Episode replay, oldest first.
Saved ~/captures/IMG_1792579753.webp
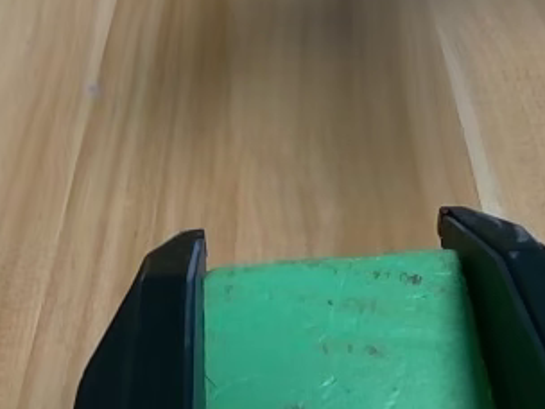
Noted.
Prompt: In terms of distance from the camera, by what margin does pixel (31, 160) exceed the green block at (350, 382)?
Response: 14.2 centimeters

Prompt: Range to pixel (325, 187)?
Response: 24.7 centimeters

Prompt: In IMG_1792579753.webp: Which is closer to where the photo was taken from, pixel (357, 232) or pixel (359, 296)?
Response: pixel (359, 296)

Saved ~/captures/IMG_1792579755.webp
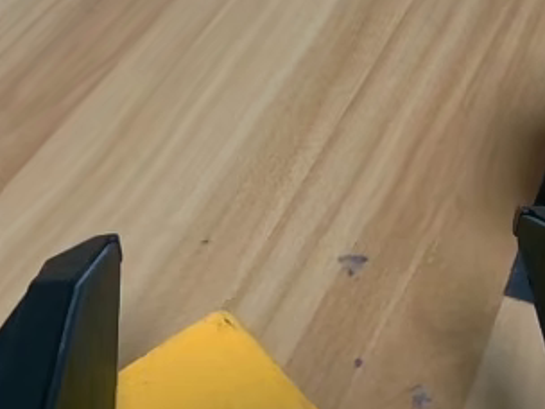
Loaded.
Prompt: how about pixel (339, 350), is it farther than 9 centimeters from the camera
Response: yep

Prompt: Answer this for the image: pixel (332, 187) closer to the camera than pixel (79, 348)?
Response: nope

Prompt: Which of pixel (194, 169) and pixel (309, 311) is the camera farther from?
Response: pixel (194, 169)

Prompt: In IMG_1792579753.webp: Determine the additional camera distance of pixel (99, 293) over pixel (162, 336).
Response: 11.6 centimeters

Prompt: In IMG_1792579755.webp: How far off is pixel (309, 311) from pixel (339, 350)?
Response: 1.3 centimeters

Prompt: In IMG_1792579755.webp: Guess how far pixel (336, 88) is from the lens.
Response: 22.2 centimeters

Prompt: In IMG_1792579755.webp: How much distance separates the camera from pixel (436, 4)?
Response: 24.4 centimeters

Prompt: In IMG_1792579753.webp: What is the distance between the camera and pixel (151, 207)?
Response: 23.9 centimeters

